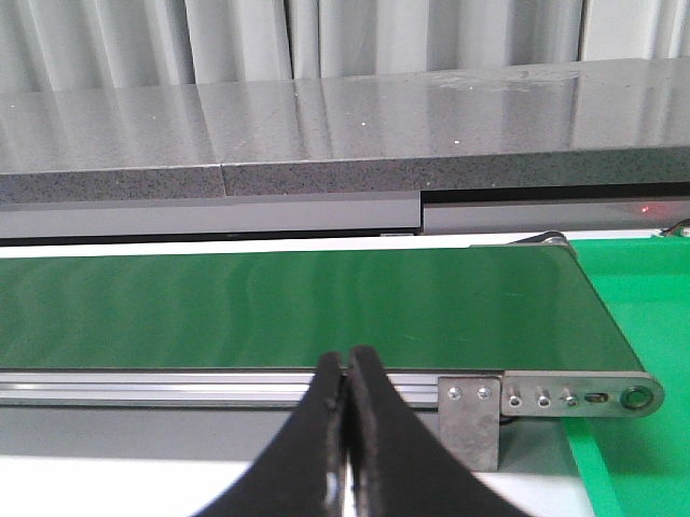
Give me the depth of the spot at pixel (579, 251).
A: 48.9 cm
B: 29.0 cm
C: 17.2 cm
A
From the camera, how far is the spot at pixel (427, 467)?
A: 14.6 cm
B: 30.5 cm
C: 7.0 cm
C
Depth-wise, which is further back, the spot at pixel (65, 171) or the spot at pixel (256, 271)?
A: the spot at pixel (256, 271)
B: the spot at pixel (65, 171)
B
The spot at pixel (233, 25) is less than 200 cm from camera, true?
A: Yes
B: No
A
Which is nearer in depth, the spot at pixel (631, 205) or the spot at pixel (317, 44)?
A: the spot at pixel (631, 205)
B: the spot at pixel (317, 44)
A
Estimate the distance that separates the spot at pixel (427, 467) and the spot at pixel (233, 25).
A: 123.0 cm
B: 191.9 cm
A
I'd like to know the distance between the spot at pixel (317, 44) and the spot at pixel (631, 205).
A: 78.2 cm
B: 167.4 cm
C: 36.6 cm
D: 358.2 cm
A
Not the pixel distance, the real one: how far is the spot at pixel (256, 271) from the spot at pixel (579, 251)?
A: 17.2 cm
B: 5.8 cm
C: 10.0 cm
D: 29.5 cm
D
